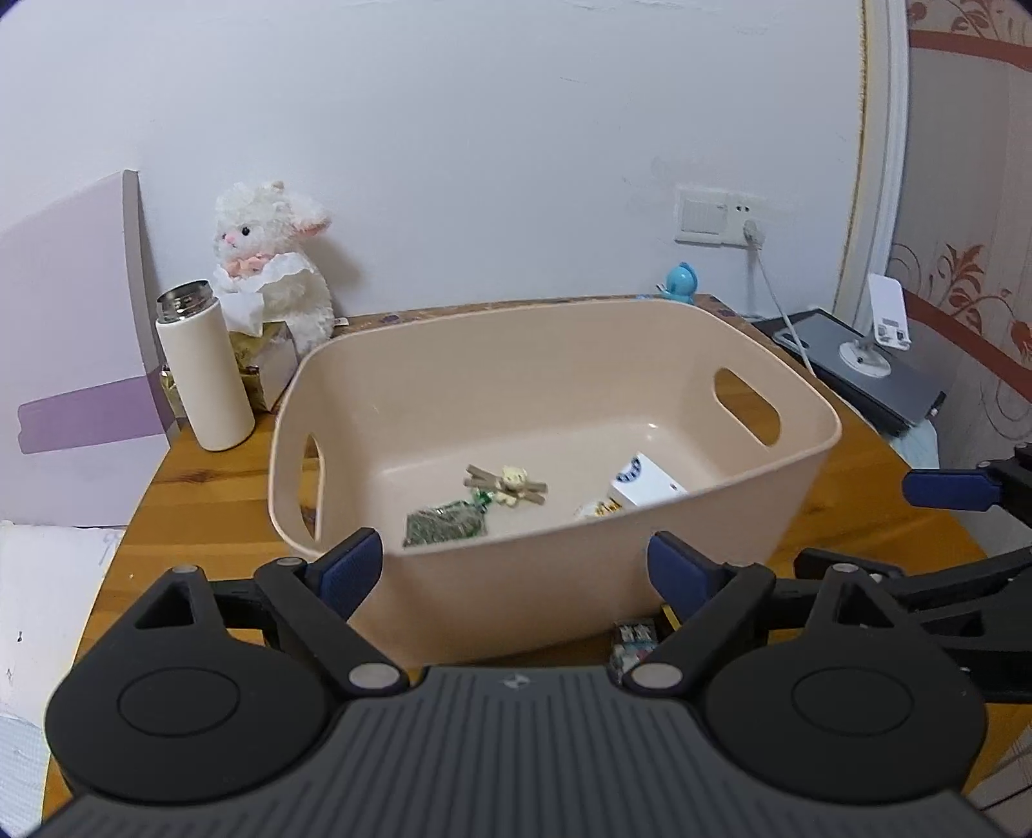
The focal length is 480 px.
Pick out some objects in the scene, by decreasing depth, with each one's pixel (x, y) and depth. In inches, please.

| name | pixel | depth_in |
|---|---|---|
| blue toy figurine | [682, 282] | 24.7 |
| white plush sheep | [263, 274] | 18.3 |
| gold tissue box | [266, 363] | 17.5 |
| beige plastic basket | [375, 427] | 13.8 |
| white thermos bottle | [193, 333] | 13.0 |
| green packet | [458, 519] | 11.9 |
| white small box | [642, 483] | 11.6 |

